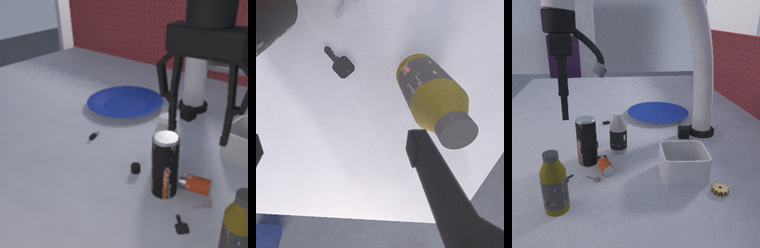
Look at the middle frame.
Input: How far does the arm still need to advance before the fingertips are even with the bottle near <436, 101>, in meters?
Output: 0.075 m.
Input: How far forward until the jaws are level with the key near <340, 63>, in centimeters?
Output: 17.9 cm.
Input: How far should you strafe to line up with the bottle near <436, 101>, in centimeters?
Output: Right 8.3 cm.
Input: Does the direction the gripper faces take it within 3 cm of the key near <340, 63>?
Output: Yes.
